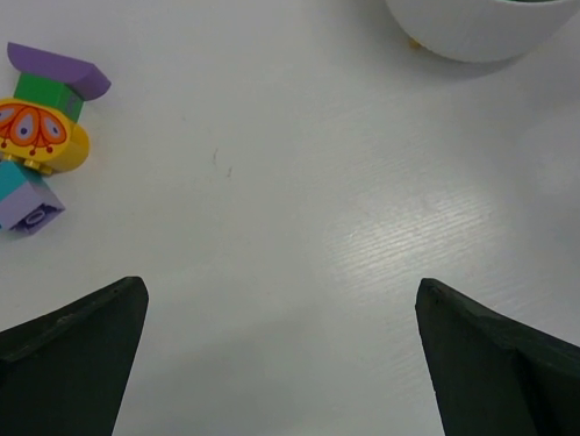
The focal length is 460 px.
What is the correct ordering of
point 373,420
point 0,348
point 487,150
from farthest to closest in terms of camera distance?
point 487,150
point 373,420
point 0,348

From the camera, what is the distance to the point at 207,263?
13.09 inches

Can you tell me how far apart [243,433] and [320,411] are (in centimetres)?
5.6

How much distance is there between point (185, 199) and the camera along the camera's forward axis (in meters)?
0.340

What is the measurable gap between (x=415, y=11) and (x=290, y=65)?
9.8cm

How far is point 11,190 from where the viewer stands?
309mm

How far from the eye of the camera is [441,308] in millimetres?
124

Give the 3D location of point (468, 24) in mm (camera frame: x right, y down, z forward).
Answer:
(118, -127, 300)

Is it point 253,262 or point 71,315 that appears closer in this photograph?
point 71,315

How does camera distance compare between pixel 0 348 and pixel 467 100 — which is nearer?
pixel 0 348

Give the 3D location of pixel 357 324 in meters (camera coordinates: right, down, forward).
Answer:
(0.049, 0.077, 0.325)

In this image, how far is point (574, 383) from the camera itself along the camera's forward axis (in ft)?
0.209

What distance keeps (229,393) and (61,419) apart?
235 millimetres

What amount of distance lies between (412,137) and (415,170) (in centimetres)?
2.5

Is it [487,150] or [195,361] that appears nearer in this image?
[195,361]

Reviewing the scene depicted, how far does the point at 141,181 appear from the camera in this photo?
1.121ft

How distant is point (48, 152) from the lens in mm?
313

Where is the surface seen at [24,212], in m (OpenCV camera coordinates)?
(-0.179, -0.004, 0.307)

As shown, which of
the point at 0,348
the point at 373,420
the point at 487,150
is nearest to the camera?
the point at 0,348

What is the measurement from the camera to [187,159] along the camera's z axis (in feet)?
1.129

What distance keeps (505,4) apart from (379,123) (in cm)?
11.2

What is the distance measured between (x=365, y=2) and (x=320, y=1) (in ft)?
0.117

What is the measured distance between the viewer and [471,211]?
0.337 metres
